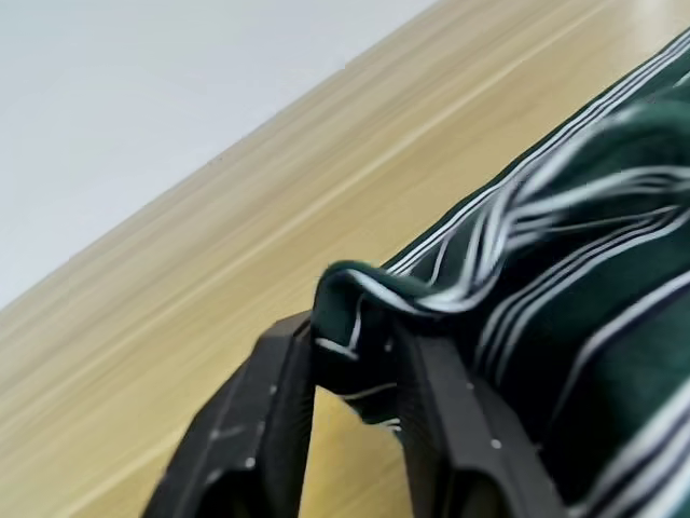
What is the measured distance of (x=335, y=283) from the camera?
7.9 centimetres

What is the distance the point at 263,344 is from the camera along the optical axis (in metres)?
0.071

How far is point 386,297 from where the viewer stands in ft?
0.240

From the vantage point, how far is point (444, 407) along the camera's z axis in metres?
0.057

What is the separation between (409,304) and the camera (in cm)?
7.2

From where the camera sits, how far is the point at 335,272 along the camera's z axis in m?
0.080

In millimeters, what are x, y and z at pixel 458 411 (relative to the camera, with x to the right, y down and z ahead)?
(19, 23, 57)

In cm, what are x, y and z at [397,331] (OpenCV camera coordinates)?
(1.1, 1.3, 7.6)

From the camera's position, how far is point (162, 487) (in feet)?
0.162

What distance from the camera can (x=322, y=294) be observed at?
8.0 cm

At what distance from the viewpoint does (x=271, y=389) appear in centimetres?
6.0

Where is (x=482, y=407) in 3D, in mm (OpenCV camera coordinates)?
(24, 23, 58)
